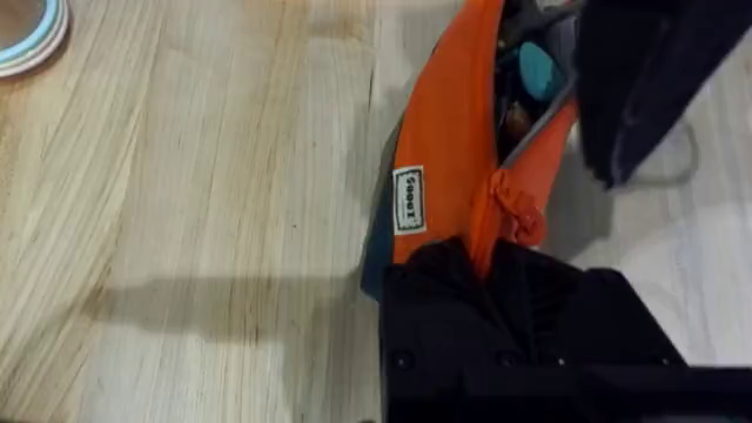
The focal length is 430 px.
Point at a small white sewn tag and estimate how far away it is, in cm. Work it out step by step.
Pixel: (408, 175)
Endpoints: (408, 167), (410, 233)
Span in pixels = sqrt((410 - 408)**2 + (233 - 167)**2) = 66 px
True span ~ 3.3 cm
Distance from the camera = focal length * true span / span in pixels = 430 * 3.3 / 66 = 21.5 cm
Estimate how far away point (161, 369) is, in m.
0.226
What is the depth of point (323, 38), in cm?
29.4
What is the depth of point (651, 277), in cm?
29.7
